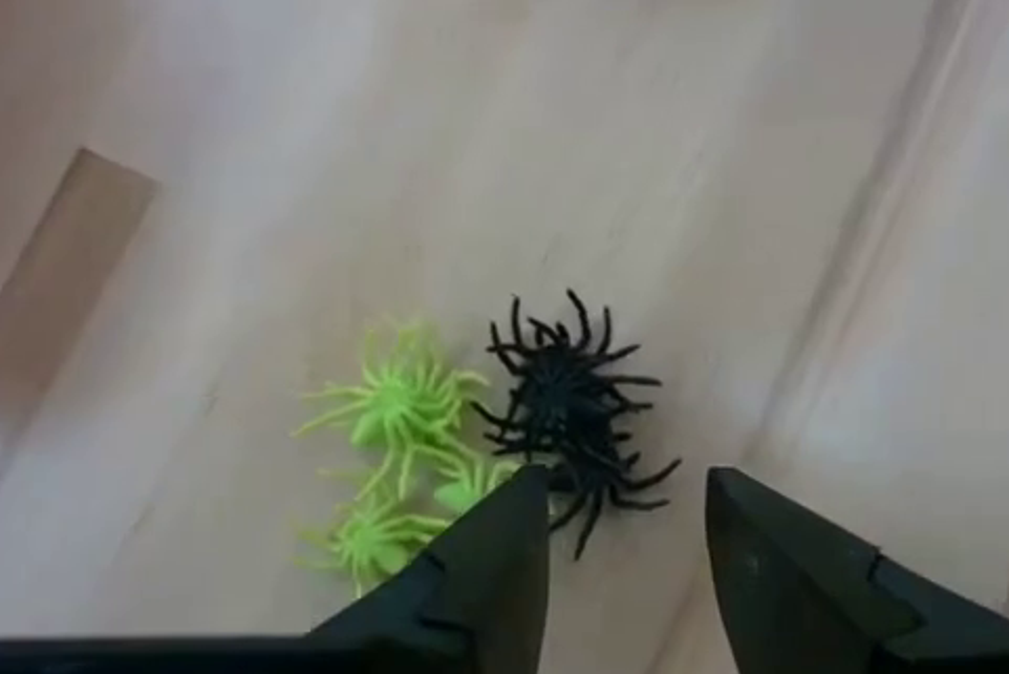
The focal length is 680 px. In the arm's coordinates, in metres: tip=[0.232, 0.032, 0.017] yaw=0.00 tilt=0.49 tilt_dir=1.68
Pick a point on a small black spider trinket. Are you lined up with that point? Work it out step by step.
Small black spider trinket: at (569, 404)
Going straight down, the gripper lands at: (628, 492)
Gap right in the picture: about -0.011 m
Gap up in the picture: about 0.017 m
Picture right, in the arm's axes = (cos(yaw), sin(yaw)) = (cos(0.00), sin(0.00)) = (1.000, 0.000)
Picture up, in the arm's axes = (-sin(yaw), cos(yaw)) = (0.000, 1.000)
Move = gap right * picture right + gap up * picture up = -0.011 * (1.000, 0.000) + 0.017 * (0.000, 1.000) = (-0.011, 0.017) m
New position = tip + move = (0.232, 0.032) + (-0.011, 0.017) = (0.221, 0.049) m
Distance to move = sqrt((-0.011)^2 + 0.017^2) = 0.02025 m
Lined up (within 0.02 m)? 0.02025 >= 0.02, so no
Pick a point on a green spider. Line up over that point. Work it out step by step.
Green spider: at (401, 410)
Going straight down, the gripper lands at: (628, 492)
Gap right in the picture: about -0.045 m
Gap up in the picture: about 0.017 m
Picture right, in the arm's axes = (cos(yaw), sin(yaw)) = (cos(0.00), sin(0.00)) = (1.000, 0.000)
Picture up, in the arm's axes = (-sin(yaw), cos(yaw)) = (0.000, 1.000)
Move = gap right * picture right + gap up * picture up = -0.045 * (1.000, 0.000) + 0.017 * (0.000, 1.000) = (-0.045, 0.017) m
New position = tip + move = (0.232, 0.032) + (-0.045, 0.017) = (0.187, 0.049) m
Distance to move = sqrt((-0.045)^2 + 0.017^2) = 0.048 m
Lined up before moving (within 0.02 m)? 0.048 >= 0.02, so no
